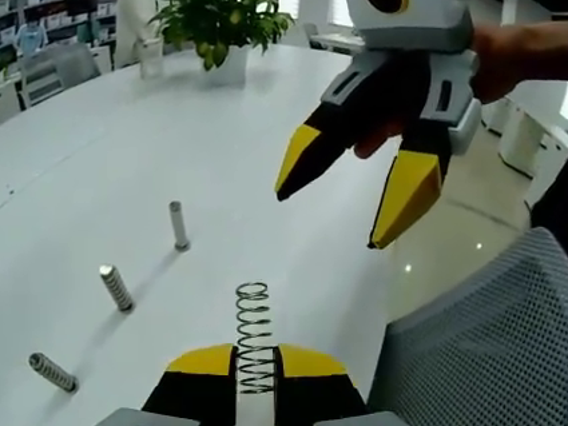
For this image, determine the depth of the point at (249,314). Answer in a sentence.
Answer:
The camera is 23.9 cm from the point at (249,314).
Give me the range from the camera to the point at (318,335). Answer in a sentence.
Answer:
Its depth is about 22.9 cm.
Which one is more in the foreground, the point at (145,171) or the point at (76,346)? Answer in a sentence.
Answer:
That would be the point at (76,346).
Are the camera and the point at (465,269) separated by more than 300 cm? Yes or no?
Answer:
no
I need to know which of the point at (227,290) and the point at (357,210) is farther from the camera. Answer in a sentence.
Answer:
The point at (357,210) lies farther out.
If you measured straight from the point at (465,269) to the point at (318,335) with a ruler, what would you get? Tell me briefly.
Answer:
Roughly 158.0 cm in a straight line.
